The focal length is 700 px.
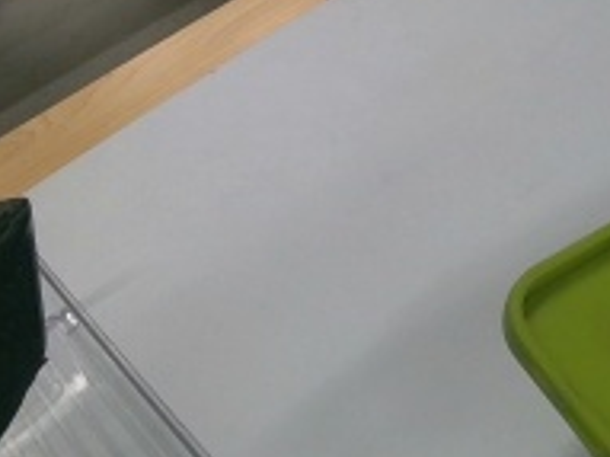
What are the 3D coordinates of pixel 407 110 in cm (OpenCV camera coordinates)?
(5.7, -6.7, 39.0)

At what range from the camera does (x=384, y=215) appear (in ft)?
1.113

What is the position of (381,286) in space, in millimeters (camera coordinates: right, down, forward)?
(34, 25, 312)

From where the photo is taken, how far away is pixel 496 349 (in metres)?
0.282

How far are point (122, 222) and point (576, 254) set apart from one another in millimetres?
248

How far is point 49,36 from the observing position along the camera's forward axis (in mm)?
1784

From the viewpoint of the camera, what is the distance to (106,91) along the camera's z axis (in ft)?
1.623

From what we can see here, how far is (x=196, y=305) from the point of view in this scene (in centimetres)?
32.4

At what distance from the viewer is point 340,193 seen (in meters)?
0.356

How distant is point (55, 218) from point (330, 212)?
15.4cm

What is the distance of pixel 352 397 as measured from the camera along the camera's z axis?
0.279 meters

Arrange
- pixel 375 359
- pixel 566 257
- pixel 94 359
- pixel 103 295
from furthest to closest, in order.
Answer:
pixel 103 295 > pixel 94 359 > pixel 375 359 > pixel 566 257

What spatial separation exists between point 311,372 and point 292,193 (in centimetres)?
10.6

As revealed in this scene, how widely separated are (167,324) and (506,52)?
0.829ft

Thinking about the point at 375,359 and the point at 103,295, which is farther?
the point at 103,295

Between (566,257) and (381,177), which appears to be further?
(381,177)

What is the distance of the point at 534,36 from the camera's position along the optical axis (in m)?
0.415

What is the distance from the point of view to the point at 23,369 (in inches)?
3.41

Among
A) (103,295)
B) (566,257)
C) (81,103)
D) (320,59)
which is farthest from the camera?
(81,103)

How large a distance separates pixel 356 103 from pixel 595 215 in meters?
0.148

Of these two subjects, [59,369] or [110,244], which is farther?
[110,244]

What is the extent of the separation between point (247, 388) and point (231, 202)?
0.361 feet

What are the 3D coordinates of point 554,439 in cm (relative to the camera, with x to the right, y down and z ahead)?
(8.9, 7.5, 25.5)
